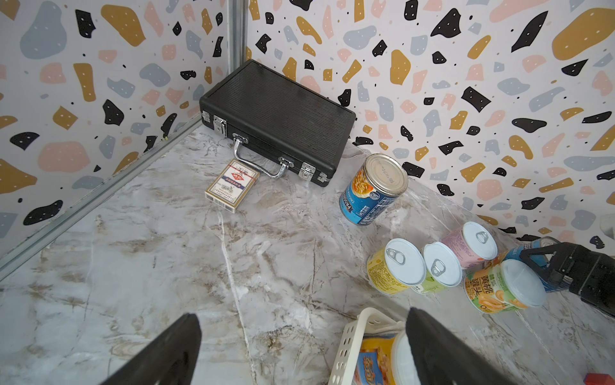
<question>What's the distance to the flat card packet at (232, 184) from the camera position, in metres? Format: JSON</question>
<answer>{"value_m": 0.39}</answer>
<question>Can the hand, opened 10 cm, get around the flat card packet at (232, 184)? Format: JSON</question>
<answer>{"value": true}</answer>
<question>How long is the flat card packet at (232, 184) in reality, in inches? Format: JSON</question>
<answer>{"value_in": 3}</answer>
